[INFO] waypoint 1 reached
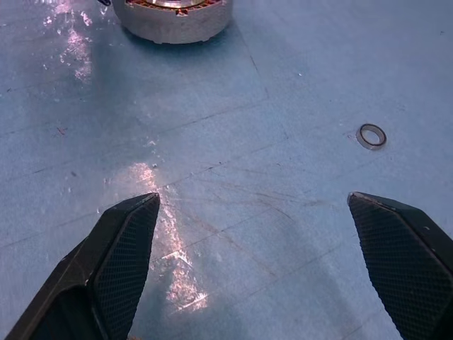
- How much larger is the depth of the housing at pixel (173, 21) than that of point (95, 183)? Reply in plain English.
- 4.2 cm, approximately.
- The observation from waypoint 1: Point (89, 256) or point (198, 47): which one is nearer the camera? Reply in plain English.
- I'd say point (89, 256).
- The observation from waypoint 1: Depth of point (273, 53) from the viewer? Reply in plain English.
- About 23.4 cm.
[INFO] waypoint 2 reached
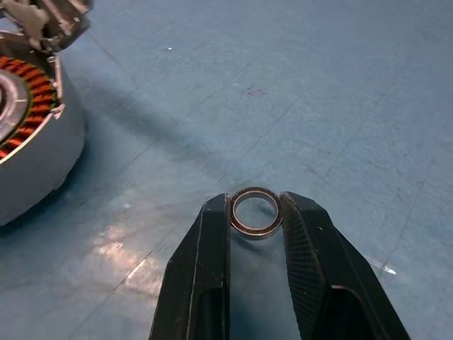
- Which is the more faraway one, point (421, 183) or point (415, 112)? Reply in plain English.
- Probably point (415, 112).
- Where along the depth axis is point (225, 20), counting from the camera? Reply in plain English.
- About 20.8 cm.
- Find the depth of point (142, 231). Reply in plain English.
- Its depth is about 11.2 cm.
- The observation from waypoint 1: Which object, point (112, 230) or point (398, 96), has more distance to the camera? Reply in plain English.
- My answer is point (398, 96).
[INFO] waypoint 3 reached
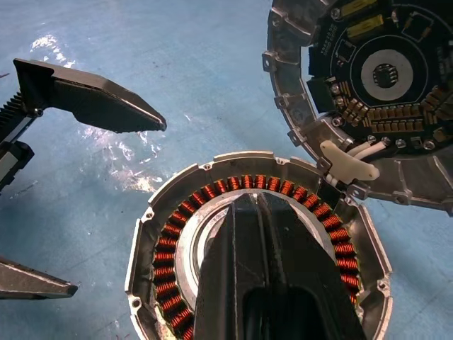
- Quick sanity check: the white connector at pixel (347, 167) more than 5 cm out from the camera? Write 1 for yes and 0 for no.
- 1
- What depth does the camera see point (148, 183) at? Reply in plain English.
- Roughly 17.6 cm from the viewpoint.
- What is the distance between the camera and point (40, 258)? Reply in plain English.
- It's 15.0 cm away.
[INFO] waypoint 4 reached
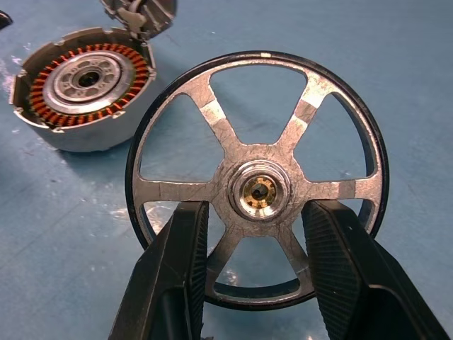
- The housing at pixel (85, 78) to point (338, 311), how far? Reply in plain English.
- Around 20.9 cm.
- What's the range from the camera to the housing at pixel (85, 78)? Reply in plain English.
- The camera is 19.9 cm from the housing at pixel (85, 78).
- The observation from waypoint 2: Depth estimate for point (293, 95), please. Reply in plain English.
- Close to 15.9 cm.
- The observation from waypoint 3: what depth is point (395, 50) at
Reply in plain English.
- 8.0 cm, roughly.
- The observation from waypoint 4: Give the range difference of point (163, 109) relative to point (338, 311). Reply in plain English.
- By about 2.0 cm.
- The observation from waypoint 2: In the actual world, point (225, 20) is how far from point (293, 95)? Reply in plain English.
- The distance is about 9.4 cm.
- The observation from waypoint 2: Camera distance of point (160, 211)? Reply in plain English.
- It's about 11.7 cm away.
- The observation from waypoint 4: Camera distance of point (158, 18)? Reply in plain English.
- Close to 16.9 cm.
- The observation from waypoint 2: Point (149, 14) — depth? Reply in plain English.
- Around 20.9 cm.
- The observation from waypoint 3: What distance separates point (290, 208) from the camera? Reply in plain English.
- Around 8.5 cm.
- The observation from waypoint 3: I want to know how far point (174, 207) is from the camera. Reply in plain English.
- That's 12.9 cm.
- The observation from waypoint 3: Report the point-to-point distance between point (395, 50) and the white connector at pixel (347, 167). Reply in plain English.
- approx 4.4 cm
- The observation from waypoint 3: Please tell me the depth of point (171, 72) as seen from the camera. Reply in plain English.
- 26.2 cm from the camera.
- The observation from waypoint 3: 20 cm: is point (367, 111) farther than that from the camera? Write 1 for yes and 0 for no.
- 0
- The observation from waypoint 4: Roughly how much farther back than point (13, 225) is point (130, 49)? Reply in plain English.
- Point (130, 49) is farther by 3.5 cm.
